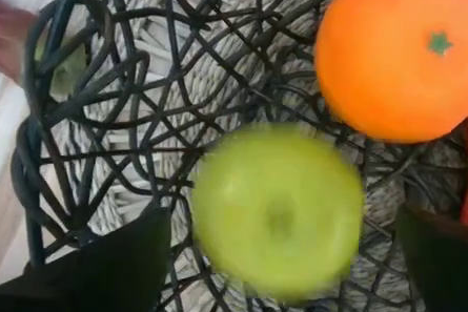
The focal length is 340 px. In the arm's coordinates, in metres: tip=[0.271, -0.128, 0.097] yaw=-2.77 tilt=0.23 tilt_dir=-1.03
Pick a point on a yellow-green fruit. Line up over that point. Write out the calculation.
Yellow-green fruit: pixel (276, 211)
Spot straight below the gripper: (281, 203)
Error right in the image ≈ -0.002 m
Error up in the image ≈ -0.003 m
Image right, in the arm's axes = (cos(yaw), sin(yaw)) = (cos(-2.77), sin(-2.77)) = (-0.932, -0.363)
Image up, in the arm's axes = (-sin(yaw), cos(yaw)) = (0.363, -0.932)
Move = error right × image right + error up × image up = -0.002 × (-0.932, -0.363) + (-0.003) × (0.363, -0.932) = (0.001, 0.004) m
New position = tip + move = (0.271, -0.128) + (0.001, 0.004) = (0.272, -0.124) m
Length of the move = √(0.001² + 0.004²) = 0.004 m
Lined up before the move (within 0.02 m)? 0.004 < 0.02, so yes
